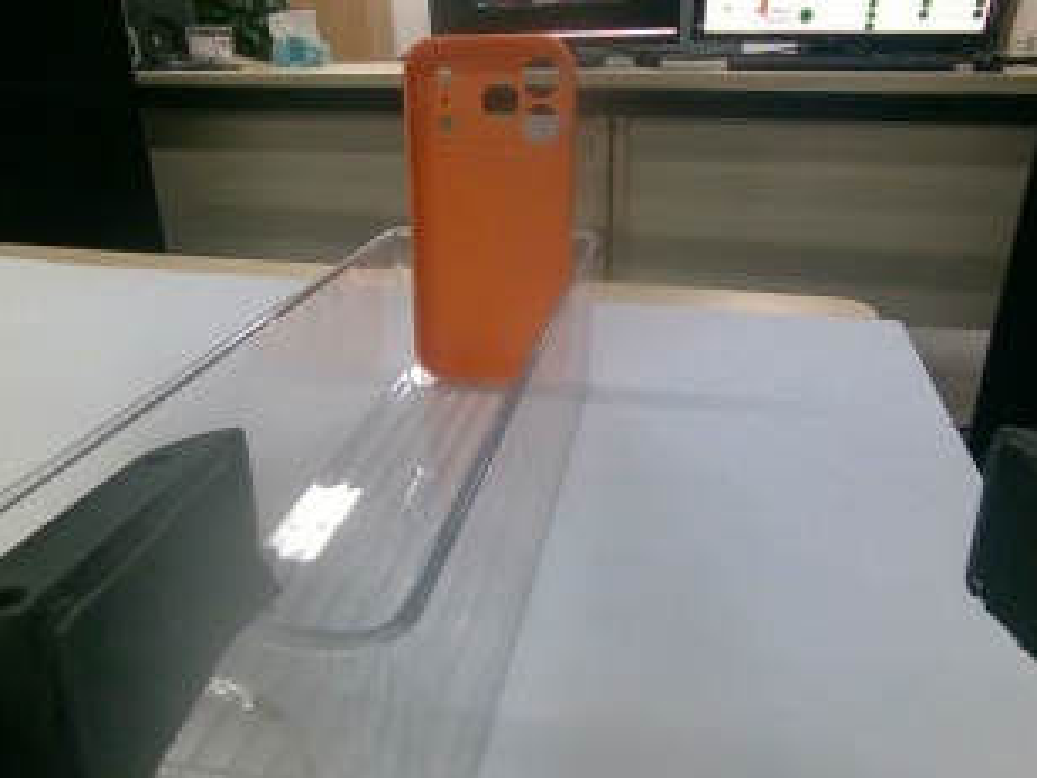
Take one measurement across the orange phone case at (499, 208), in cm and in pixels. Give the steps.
True size ≈ 7.3 cm
Endpoints: (412, 208), (570, 208)
Apparent size = 570 − 412 = 158 px
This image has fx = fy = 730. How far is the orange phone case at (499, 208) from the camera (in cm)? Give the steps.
Depth = focal length × true size / apparent size = 730 × 7.3 / 158 = 33.7 cm
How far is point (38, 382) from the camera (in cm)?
37.4
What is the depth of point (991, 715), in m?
0.19
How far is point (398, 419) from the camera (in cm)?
33.0
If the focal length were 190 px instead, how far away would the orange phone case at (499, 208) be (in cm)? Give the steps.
Depth = focal length × true size / apparent size = 190 × 7.3 / 158 = 8.8 cm
